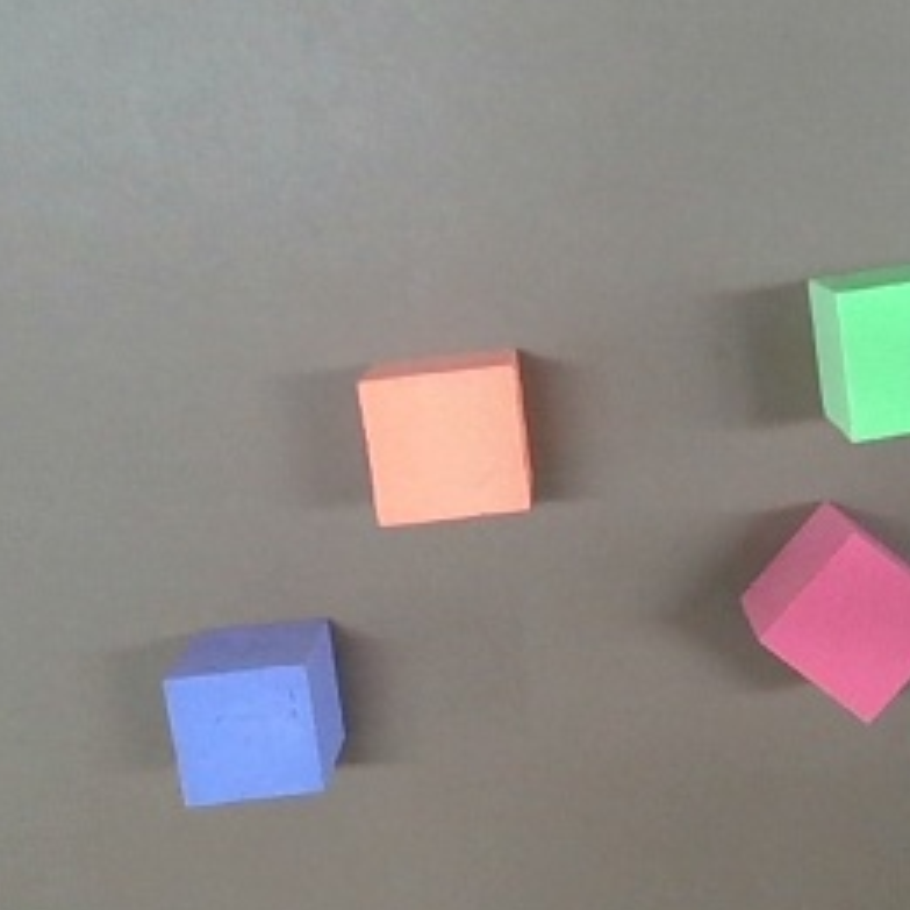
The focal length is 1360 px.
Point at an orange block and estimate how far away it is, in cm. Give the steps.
Location: (441, 416)
Endpoints: (437, 361), (455, 517)
Size in the image = sqrt((455 - 437)**2 + (517 - 361)**2) = 157 px
True size ~ 6.3 cm
Distance = focal length * true size / size in the image = 1360 * 6.3 / 157 = 54.6 cm
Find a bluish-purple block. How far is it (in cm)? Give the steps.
Location: (256, 713)
Endpoints: (245, 629), (264, 795)
Size in the image = sqrt((264 - 245)**2 + (795 - 629)**2) = 167 px
True size ~ 7.5 cm
Distance = focal length * true size / size in the image = 1360 * 7.5 / 167 = 61.1 cm
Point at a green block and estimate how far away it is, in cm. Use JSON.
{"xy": [908, 336], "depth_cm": 52.3}
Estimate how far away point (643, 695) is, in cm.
62.7
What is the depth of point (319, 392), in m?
0.595
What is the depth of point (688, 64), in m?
0.560
